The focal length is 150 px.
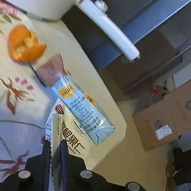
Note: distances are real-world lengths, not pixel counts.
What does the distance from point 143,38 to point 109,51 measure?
112 millimetres

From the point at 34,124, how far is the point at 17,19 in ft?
0.68

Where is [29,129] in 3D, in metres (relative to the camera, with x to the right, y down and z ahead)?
(-0.068, 0.035, 0.145)

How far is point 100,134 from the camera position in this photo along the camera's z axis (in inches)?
6.56

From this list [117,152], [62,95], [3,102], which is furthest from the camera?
[117,152]

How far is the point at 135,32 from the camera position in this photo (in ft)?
1.35

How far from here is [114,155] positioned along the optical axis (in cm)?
78.0

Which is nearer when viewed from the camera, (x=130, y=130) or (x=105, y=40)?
(x=105, y=40)

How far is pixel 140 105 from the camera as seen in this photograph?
61.13 inches

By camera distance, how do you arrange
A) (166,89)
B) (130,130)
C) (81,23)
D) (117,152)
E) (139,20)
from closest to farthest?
1. (139,20)
2. (81,23)
3. (117,152)
4. (130,130)
5. (166,89)

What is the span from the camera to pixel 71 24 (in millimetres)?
541

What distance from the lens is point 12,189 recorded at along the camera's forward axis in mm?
53

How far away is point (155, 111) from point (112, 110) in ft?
3.03

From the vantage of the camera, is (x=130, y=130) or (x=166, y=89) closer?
(x=130, y=130)

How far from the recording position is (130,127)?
1101 millimetres

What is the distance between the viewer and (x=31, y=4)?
0.24 metres

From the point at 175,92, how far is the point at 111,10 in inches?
33.11

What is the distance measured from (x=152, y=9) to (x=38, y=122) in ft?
1.40

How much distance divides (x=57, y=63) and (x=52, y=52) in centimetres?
9.9

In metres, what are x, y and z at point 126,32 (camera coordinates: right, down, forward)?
(0.103, -0.185, 0.425)

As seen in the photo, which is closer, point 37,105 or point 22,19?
point 37,105

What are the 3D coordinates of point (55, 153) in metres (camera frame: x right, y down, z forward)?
(-0.028, 0.043, 0.104)

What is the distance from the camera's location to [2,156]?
10.8 cm
